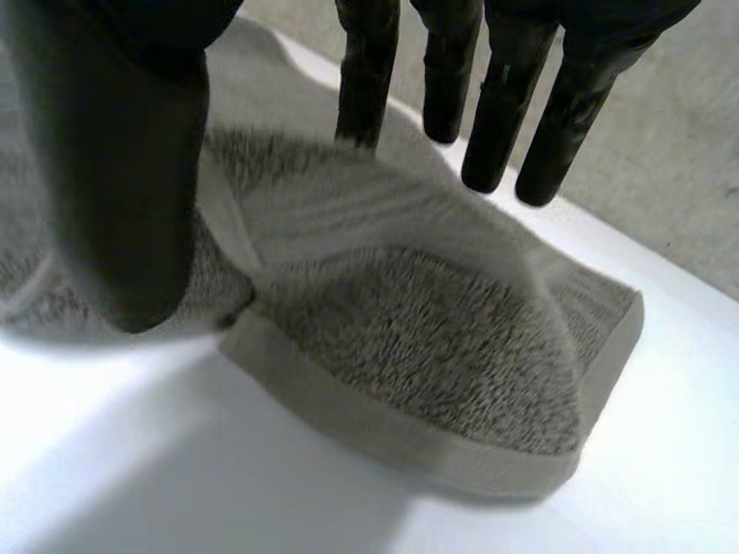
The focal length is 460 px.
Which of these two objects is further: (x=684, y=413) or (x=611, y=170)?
(x=611, y=170)

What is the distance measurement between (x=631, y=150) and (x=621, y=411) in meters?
0.372

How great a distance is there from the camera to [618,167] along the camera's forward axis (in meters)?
0.599

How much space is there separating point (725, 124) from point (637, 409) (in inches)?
15.04

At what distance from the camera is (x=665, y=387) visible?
16.23 inches

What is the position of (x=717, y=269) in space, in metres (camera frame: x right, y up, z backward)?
(0.453, 0.005, -0.579)

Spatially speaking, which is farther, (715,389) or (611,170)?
(611,170)

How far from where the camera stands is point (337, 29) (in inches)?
28.57

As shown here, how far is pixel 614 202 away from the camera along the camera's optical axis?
0.613 meters

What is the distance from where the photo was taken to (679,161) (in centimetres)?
56.4

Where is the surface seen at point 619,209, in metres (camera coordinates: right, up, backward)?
(0.344, 0.086, -0.613)

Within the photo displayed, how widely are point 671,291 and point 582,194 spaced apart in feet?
0.560

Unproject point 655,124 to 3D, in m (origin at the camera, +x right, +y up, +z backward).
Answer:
(0.363, 0.187, -0.564)

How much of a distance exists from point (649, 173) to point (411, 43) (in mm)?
380

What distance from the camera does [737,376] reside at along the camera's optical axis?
0.461 meters

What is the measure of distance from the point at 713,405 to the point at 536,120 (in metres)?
0.405

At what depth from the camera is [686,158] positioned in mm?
560

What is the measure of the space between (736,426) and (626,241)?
266 millimetres

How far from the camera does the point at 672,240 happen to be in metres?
0.593

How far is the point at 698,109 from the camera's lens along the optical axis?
54.0 cm
